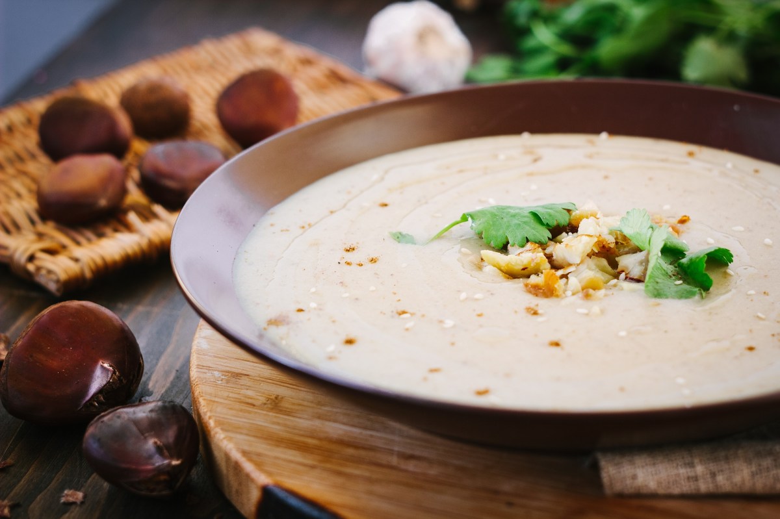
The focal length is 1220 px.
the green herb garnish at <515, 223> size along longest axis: 4.5cm.
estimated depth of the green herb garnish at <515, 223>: 36.7cm.
